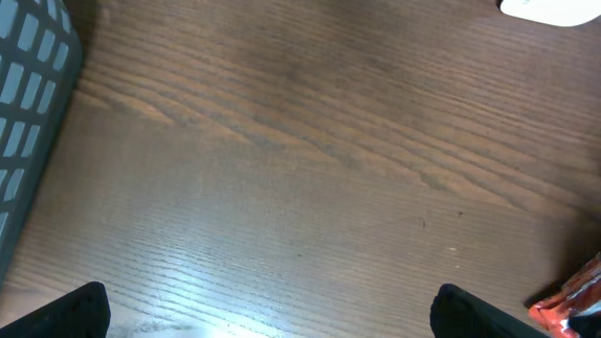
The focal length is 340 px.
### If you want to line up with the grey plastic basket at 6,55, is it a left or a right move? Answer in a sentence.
From the hand's current position, the grey plastic basket at 6,55 is to the left.

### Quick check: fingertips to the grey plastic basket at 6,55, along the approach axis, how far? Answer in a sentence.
Ignoring sideways offset, the grey plastic basket at 6,55 is ahead of the fingertips along the gripper's axis by 14.6 centimetres.

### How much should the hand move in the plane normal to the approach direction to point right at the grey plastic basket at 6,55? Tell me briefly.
Move 15.8 centimetres left and 5.2 centimetres up.

